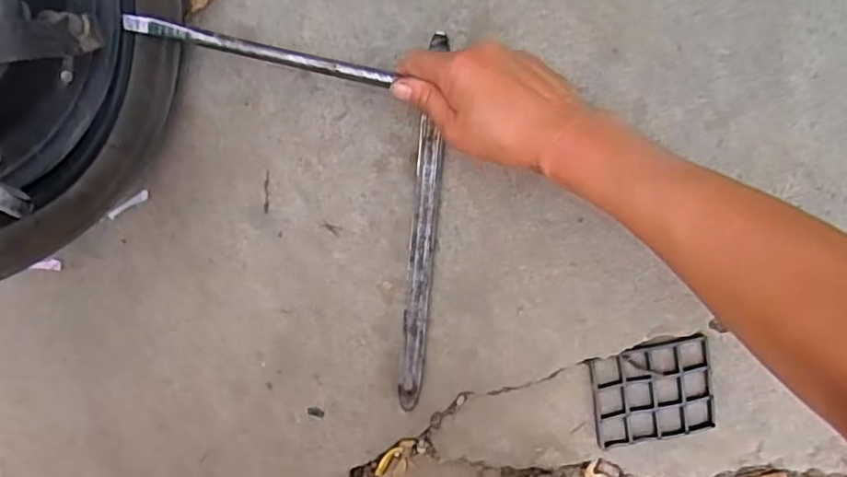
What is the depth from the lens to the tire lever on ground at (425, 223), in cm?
46.3
